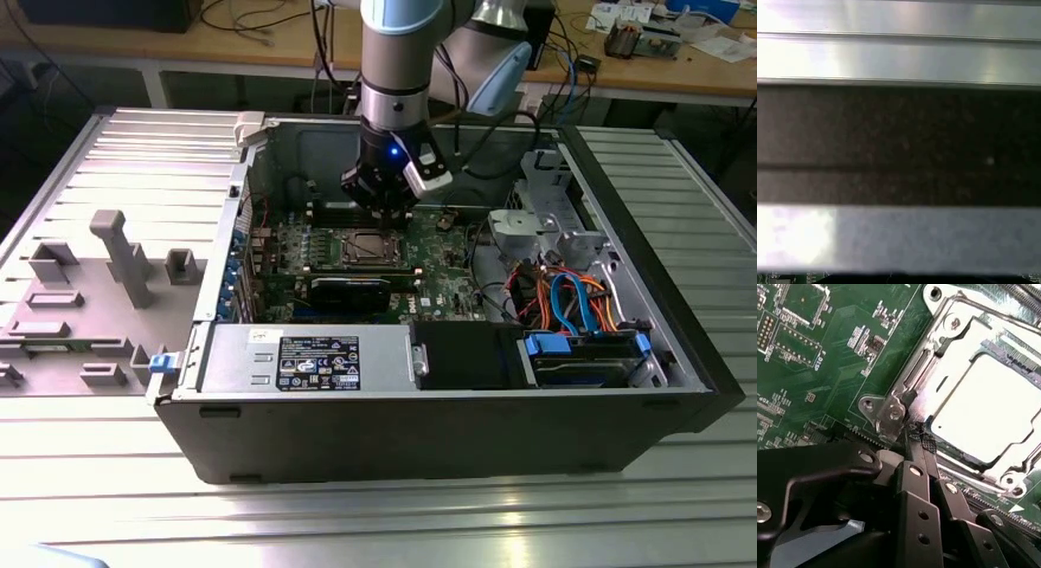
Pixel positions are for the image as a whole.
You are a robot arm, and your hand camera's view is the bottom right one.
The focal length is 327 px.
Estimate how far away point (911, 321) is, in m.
0.137
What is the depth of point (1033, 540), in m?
0.192
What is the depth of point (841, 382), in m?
0.152
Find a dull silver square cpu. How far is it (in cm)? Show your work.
Pixel: (995, 411)
Opposite edges: (963, 452), (1018, 373)
Apparent size = √((1018 − 963)² + (452 − 373)²) = 96 px
True size ≈ 4.3 cm
Distance from the camera = focal length × true size / apparent size = 327 × 4.3 / 96 = 14.6 cm
